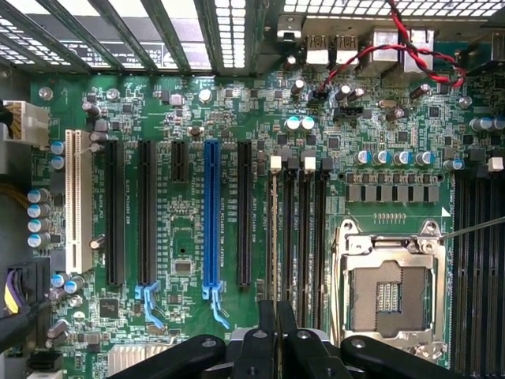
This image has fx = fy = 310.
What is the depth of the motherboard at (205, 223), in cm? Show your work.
Physical size ≈ 26.9 cm
Edges: (35, 228), (453, 217)
Size in the image = √((453 − 35)² + (228 − 217)²) = 418 px
Distance = focal length × physical size ÷ size in the image = 310 × 26.9 ÷ 418 = 19.9 cm
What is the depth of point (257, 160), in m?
0.202
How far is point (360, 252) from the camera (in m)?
0.202
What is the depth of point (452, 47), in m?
0.193
